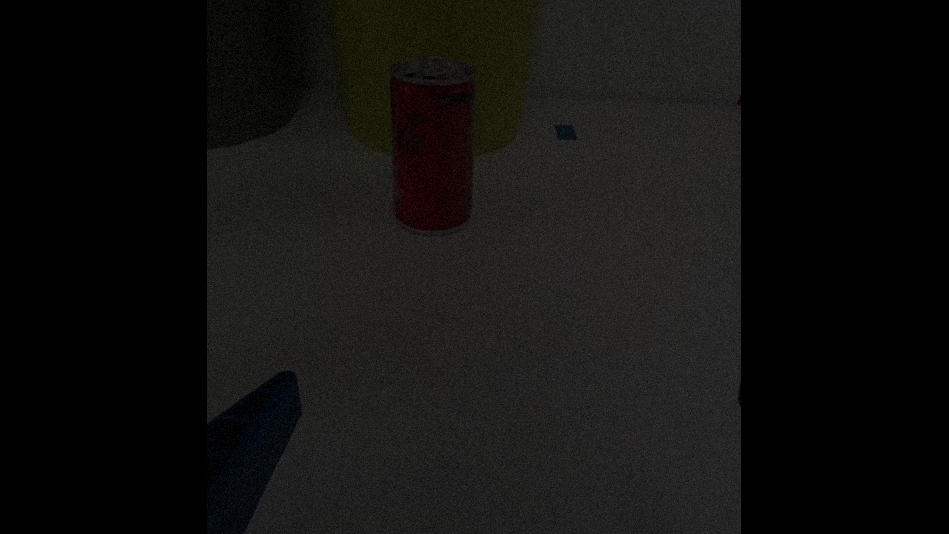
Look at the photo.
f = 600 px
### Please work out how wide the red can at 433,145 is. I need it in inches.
2

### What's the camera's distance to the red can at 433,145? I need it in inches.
14

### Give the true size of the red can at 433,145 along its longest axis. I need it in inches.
4

